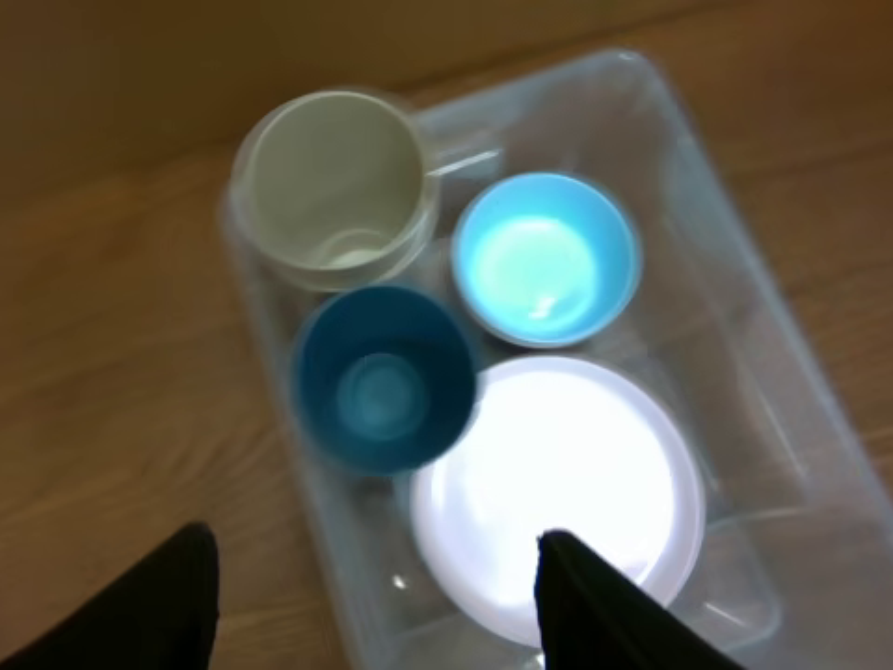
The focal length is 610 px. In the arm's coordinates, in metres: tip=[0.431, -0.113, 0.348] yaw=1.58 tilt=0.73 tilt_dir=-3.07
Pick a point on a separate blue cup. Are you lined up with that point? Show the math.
Separate blue cup: pixel (547, 244)
Going straight down, the gripper lands at: (406, 513)
Offset right in the image ≈ 0.106 m
Offset up in the image ≈ 0.192 m
Image right, in the arm's axes = (cos(yaw), sin(yaw)) = (cos(1.58), sin(1.58)) = (-0.009, 1.000)
Image up, in the arm's axes = (-sin(yaw), cos(yaw)) = (-1.000, -0.009)
Move = offset right · image right + offset up · image up = 0.106 · (-0.009, 1.000) + 0.192 · (-1.000, -0.009) = (-0.193, 0.104) m
Goal = tip + move = (0.431, -0.113) + (-0.193, 0.104) = (0.238, -0.009) m
Distance to move = √((-0.193)² + 0.104²) = 0.219 m
Lined up (within 0.02 m)? 0.219 ≥ 0.02, so no
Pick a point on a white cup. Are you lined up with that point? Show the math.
White cup: pixel (332, 179)
Going straight down, the gripper lands at: (406, 513)
Offset right in the image ≈ -0.040 m
Offset up in the image ≈ 0.188 m
Image right, in the arm's axes = (cos(yaw), sin(yaw)) = (cos(1.58), sin(1.58)) = (-0.009, 1.000)
Image up, in the arm's axes = (-sin(yaw), cos(yaw)) = (-1.000, -0.009)
Move = offset right · image right + offset up · image up = -0.040 · (-0.009, 1.000) + 0.188 · (-1.000, -0.009) = (-0.188, -0.042) m
Goal = tip + move = (0.431, -0.113) + (-0.188, -0.042) = (0.243, -0.155) m
Distance to move = √((-0.188)² + (-0.042)²) = 0.193 m
Lined up (within 0.02 m)? 0.193 ≥ 0.02, so no
